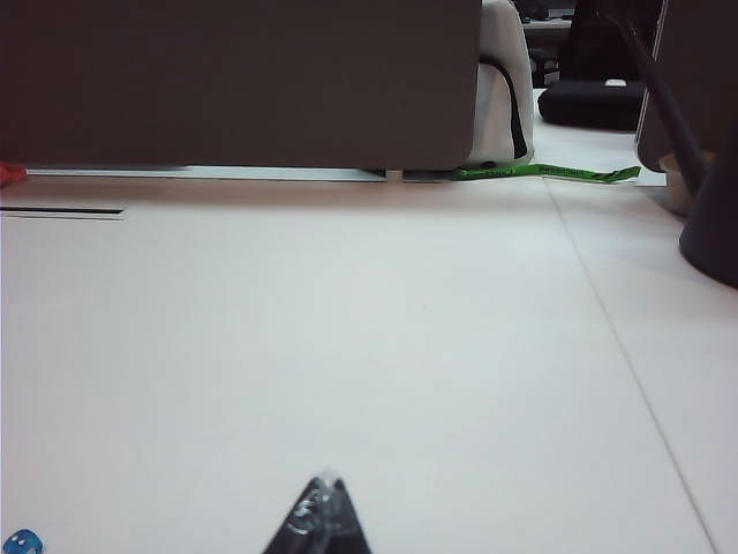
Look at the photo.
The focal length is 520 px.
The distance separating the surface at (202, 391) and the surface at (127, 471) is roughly 70mm.
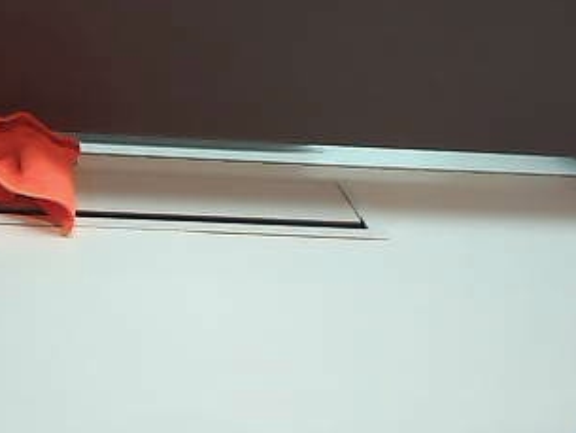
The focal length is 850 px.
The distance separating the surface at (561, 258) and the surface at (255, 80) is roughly 273mm.
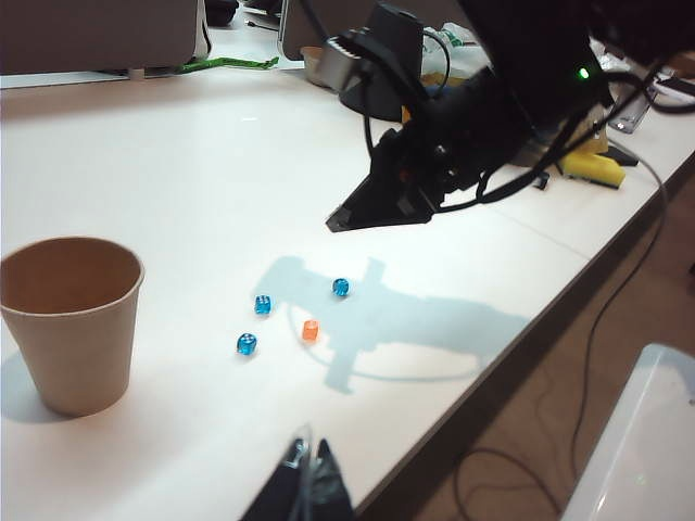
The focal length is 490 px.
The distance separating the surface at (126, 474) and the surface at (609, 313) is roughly 1979mm.
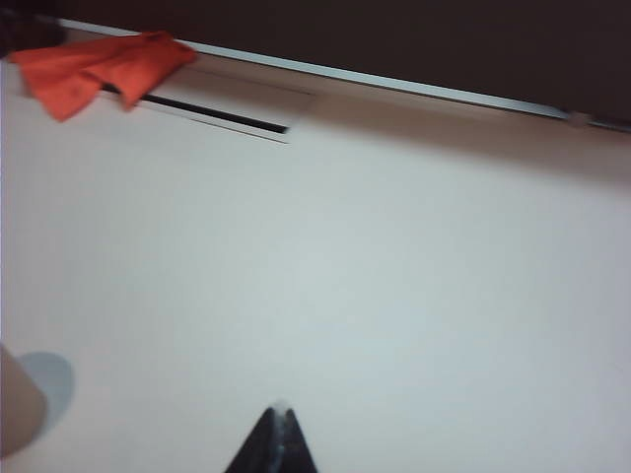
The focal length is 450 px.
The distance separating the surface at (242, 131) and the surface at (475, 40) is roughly 293mm.
